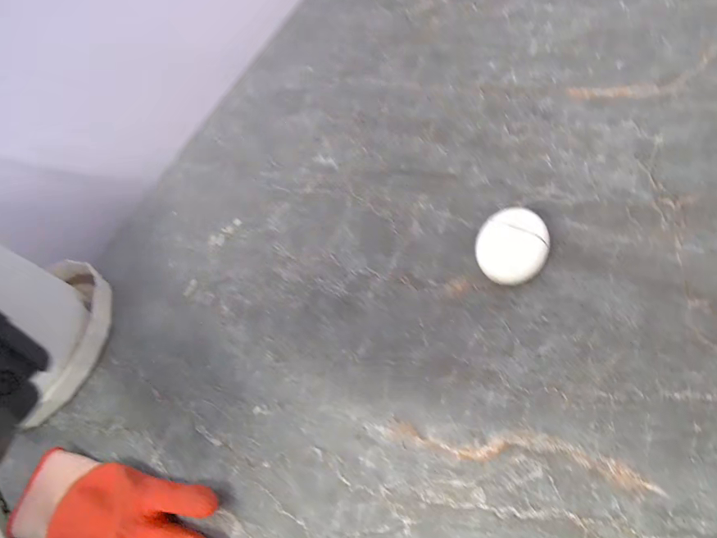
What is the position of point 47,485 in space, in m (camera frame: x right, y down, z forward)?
(-0.239, 0.164, 0.494)

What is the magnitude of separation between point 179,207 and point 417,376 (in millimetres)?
360

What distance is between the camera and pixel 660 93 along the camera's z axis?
363 mm

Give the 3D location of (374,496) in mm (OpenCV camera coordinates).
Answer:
(11, 132, 339)

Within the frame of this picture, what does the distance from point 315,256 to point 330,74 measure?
211 millimetres

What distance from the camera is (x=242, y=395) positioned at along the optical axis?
1.465ft

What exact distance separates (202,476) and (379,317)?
0.169 metres

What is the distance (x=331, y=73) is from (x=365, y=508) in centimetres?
41.5

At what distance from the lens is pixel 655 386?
0.271 m

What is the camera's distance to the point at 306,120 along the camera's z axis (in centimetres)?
58.2

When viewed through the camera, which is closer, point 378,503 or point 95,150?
point 378,503

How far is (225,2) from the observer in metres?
0.721

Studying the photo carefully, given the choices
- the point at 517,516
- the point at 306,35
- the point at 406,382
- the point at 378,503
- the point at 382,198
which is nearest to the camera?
the point at 517,516

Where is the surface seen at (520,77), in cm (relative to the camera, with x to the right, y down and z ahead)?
(13.4, -14.6, 44.8)

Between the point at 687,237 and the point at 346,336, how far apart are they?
243mm

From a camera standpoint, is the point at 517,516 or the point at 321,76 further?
the point at 321,76

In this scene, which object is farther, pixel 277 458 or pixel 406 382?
pixel 277 458

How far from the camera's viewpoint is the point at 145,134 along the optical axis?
0.710 meters

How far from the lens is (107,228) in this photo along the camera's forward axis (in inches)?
28.06

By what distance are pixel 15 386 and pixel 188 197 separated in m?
0.447

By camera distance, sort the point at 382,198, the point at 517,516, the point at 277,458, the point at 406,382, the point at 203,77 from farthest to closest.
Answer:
the point at 203,77 > the point at 382,198 > the point at 277,458 > the point at 406,382 > the point at 517,516

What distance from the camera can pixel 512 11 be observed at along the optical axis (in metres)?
0.494

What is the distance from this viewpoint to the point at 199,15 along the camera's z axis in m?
0.710
